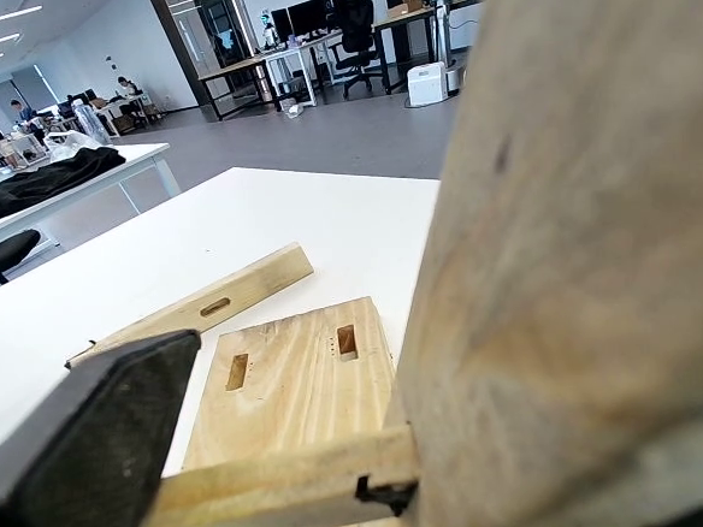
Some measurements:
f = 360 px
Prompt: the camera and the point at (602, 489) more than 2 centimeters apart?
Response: Yes.

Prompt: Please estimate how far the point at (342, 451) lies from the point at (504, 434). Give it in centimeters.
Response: Around 3.2 centimeters.

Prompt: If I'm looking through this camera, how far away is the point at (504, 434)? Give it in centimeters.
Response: Around 6.2 centimeters.

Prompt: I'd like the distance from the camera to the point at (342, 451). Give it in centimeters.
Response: Around 7.3 centimeters.

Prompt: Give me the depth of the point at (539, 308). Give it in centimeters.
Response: Around 6.0 centimeters.

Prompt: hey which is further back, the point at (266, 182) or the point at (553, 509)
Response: The point at (266, 182).

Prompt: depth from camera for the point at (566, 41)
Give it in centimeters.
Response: Around 5.6 centimeters.

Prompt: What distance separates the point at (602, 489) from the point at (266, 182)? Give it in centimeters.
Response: Around 65.4 centimeters.

